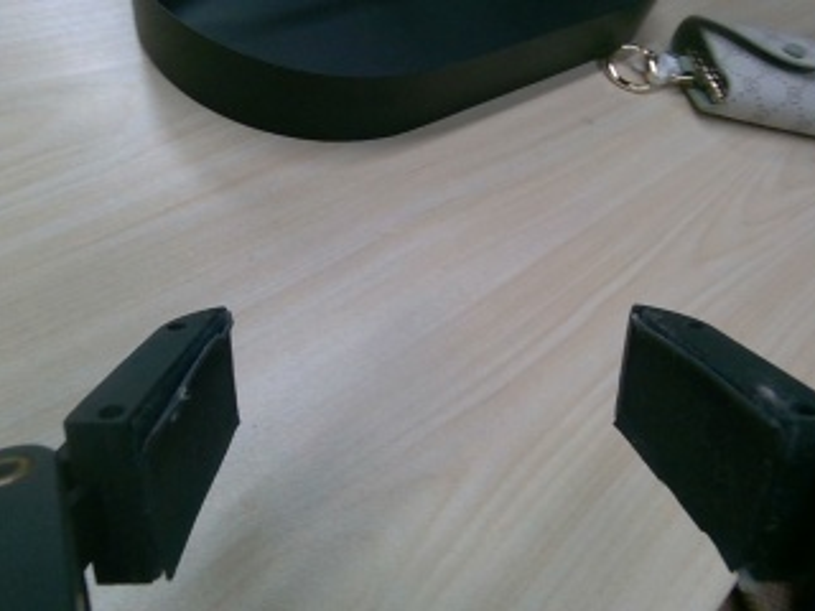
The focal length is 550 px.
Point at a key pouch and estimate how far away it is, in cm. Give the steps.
Pixel: (788, 82)
Edges: (778, 128), (797, 38)
Apparent size = √((797 − 778)² + (128 − 38)²) = 92 px
Physical size ≈ 4.7 cm
Distance = focal length × physical size ÷ apparent size = 550 × 4.7 ÷ 92 = 28.1 cm
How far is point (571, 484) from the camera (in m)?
0.16
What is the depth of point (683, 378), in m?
0.08
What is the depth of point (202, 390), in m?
0.08
